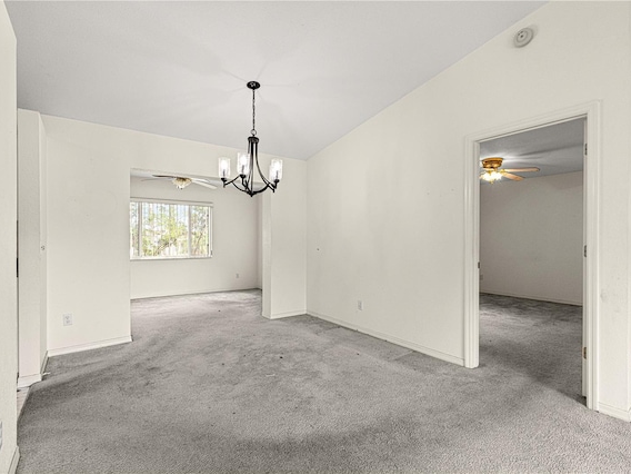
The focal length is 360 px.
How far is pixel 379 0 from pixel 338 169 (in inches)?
94.5

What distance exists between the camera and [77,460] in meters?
1.90

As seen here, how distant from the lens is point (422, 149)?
355 centimetres

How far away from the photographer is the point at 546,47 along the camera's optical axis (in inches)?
102

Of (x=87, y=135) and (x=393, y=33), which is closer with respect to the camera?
(x=393, y=33)

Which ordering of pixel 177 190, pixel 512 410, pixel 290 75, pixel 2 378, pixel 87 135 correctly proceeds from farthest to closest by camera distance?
pixel 177 190 > pixel 87 135 > pixel 290 75 > pixel 512 410 > pixel 2 378

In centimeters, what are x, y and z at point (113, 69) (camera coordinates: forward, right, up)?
(292, -162, 135)

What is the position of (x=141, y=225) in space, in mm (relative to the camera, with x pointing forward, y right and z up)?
(7256, -3480, 232)

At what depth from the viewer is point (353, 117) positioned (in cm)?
415

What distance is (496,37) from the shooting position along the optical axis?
289cm

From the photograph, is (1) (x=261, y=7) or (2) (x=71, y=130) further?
(2) (x=71, y=130)

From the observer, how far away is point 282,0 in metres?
2.34

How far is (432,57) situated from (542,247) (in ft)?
16.4

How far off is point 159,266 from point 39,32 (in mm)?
5393

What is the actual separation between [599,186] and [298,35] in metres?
2.35

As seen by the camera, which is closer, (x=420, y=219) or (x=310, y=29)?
(x=310, y=29)

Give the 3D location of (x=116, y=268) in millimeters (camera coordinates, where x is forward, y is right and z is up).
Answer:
(3967, -2179, -348)

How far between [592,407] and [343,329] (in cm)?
263

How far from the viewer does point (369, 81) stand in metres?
3.43

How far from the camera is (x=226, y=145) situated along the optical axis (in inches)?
183

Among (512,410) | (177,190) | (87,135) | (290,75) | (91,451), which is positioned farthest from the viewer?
(177,190)

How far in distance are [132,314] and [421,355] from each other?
4.39m

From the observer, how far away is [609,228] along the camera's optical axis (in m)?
2.29
